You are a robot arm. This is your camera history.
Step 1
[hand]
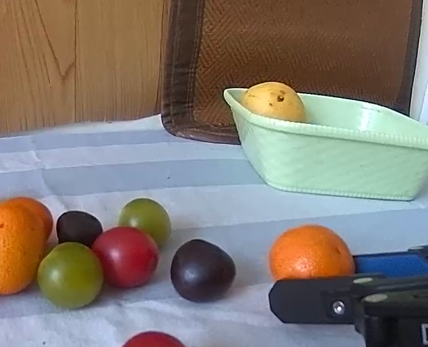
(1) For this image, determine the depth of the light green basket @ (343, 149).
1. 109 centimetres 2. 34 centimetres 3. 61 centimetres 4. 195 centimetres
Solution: 2.
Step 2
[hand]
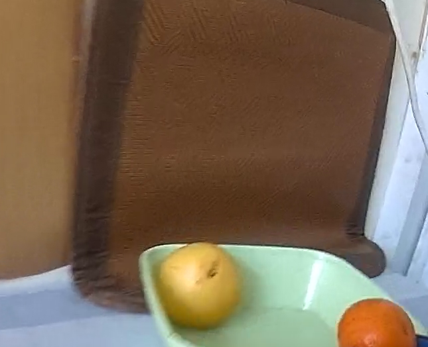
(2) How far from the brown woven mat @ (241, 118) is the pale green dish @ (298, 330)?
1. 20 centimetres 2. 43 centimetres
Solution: 1.
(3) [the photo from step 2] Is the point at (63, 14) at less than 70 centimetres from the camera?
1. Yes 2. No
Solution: 1.
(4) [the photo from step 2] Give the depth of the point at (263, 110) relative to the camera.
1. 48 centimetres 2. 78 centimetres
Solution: 1.
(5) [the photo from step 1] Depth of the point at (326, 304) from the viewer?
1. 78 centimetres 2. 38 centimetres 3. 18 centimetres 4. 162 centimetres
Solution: 3.
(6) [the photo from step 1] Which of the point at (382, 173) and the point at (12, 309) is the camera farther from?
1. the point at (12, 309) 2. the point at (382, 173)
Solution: 2.
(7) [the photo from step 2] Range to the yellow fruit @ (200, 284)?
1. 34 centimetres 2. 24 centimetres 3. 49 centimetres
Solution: 1.
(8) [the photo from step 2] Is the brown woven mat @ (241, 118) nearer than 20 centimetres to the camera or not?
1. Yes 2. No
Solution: 2.
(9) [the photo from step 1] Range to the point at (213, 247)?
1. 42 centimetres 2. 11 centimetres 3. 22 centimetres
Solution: 3.
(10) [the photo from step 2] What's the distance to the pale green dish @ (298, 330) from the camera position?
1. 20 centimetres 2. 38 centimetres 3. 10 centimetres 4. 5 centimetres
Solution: 2.
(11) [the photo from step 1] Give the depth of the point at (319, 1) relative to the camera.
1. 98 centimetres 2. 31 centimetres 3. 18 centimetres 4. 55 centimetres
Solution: 4.
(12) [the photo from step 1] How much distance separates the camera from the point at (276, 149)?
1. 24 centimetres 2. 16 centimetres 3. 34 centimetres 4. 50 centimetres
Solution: 3.
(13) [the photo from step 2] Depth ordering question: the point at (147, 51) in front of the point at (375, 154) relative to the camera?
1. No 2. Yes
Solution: 2.
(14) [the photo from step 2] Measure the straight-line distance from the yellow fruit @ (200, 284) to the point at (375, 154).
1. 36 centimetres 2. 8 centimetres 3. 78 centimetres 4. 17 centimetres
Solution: 1.
